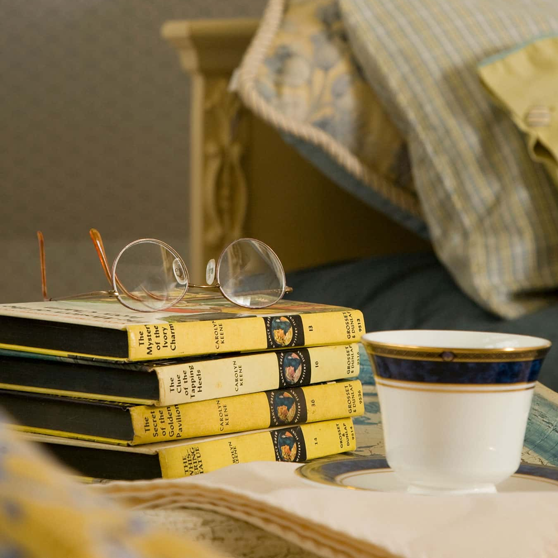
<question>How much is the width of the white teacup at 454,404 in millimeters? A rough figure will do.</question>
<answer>Roughly 75 mm.</answer>
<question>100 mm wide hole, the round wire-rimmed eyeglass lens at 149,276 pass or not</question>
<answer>Yes.</answer>
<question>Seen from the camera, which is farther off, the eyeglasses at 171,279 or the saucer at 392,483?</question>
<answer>The eyeglasses.</answer>
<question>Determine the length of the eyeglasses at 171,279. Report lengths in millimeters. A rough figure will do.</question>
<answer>Roughly 142 mm.</answer>
